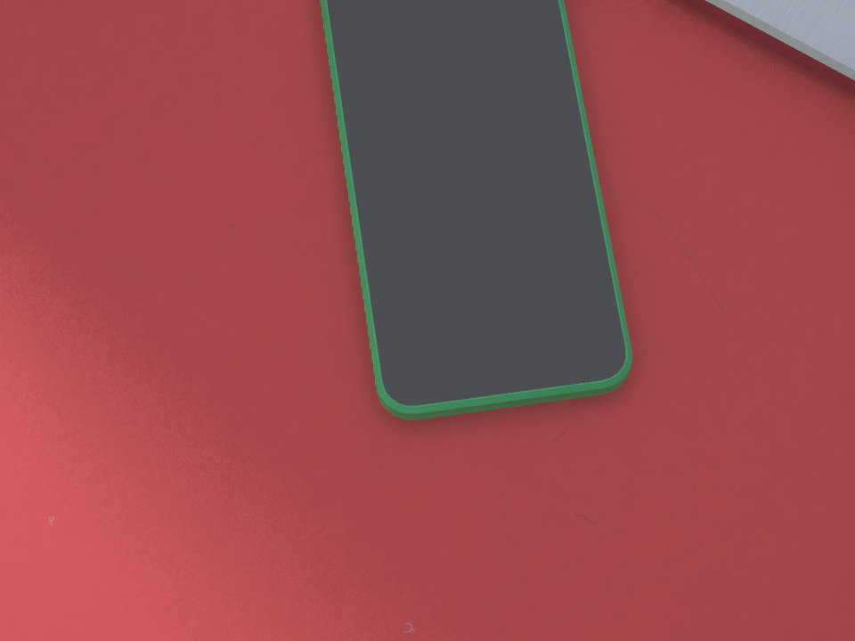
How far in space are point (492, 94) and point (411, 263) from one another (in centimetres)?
6.4

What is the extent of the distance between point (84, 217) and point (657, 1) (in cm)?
19.6

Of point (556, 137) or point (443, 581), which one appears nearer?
point (443, 581)

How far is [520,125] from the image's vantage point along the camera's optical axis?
0.721m

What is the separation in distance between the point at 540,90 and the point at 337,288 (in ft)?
0.296

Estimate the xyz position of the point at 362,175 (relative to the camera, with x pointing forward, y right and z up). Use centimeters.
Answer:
(71.4, -2.0, 4.5)

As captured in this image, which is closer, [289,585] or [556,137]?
[289,585]

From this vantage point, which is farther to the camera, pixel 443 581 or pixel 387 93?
pixel 387 93

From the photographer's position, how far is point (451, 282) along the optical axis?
0.699 m

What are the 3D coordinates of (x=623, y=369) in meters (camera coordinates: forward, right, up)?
(0.688, 0.058, -0.014)

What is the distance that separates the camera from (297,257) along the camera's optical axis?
71.2cm

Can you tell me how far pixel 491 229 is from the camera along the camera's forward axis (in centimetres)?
70.6

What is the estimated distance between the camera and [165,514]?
0.679 metres

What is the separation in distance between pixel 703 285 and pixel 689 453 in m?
0.055

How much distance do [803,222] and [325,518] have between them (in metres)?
0.175

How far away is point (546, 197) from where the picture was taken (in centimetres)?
71.1

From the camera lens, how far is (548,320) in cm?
69.4

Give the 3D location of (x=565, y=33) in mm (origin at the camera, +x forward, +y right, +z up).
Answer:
(734, 44, 91)

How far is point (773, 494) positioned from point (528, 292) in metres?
0.094

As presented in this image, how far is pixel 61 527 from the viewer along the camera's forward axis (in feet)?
2.223

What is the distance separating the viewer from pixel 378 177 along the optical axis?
714 millimetres
